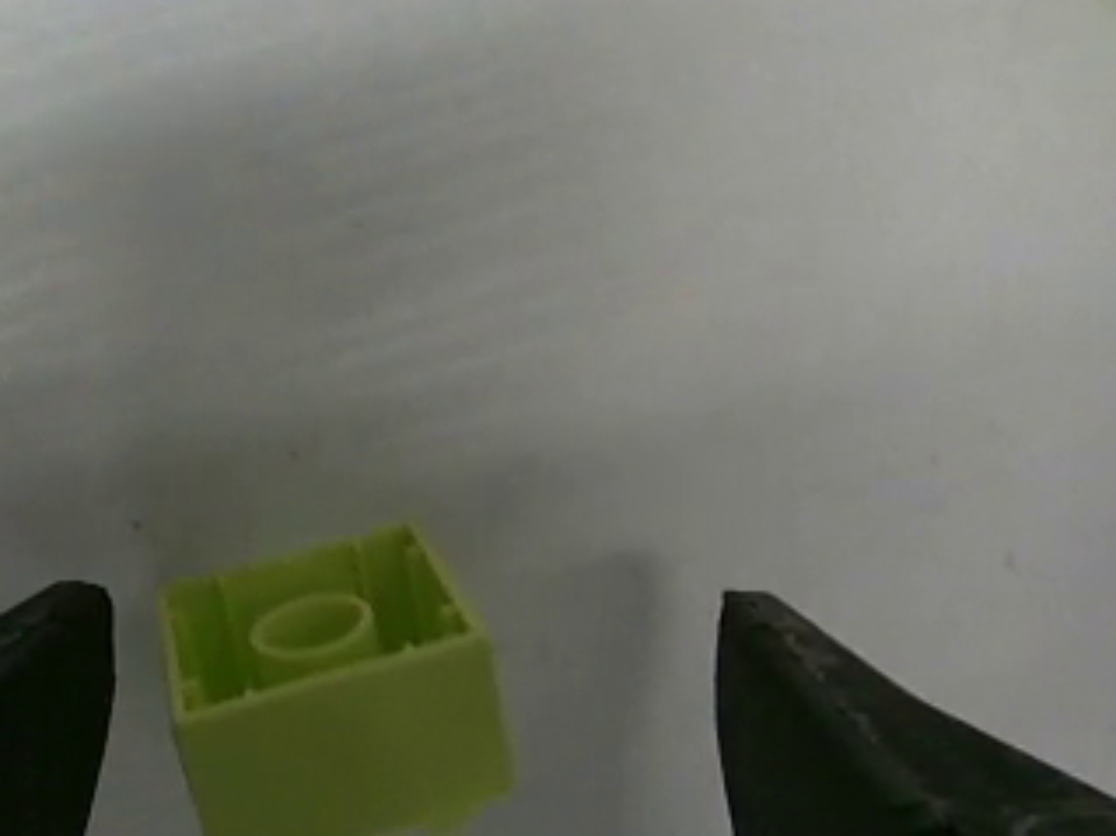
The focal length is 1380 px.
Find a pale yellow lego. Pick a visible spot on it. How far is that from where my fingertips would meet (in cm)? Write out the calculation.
Where the fingertips would meet: at (406, 619), depth: about 14.9 cm
Pale yellow lego: at (341, 704), depth: about 13.4 cm
Forward = object depth - fingertip depth = 13.4 - 14.9 = -1.5 cm
Right of the fingertips: about -0.6 cm
Down from the fingertips: about 0.7 cm
Distance = sqrt(forward^2 + right^2 + down^2) = sqrt((-1.5)^2 + (-0.6)^2 + 0.7^2) = 1.8 cm
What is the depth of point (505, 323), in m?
0.16
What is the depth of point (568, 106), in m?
0.15
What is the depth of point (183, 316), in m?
0.15
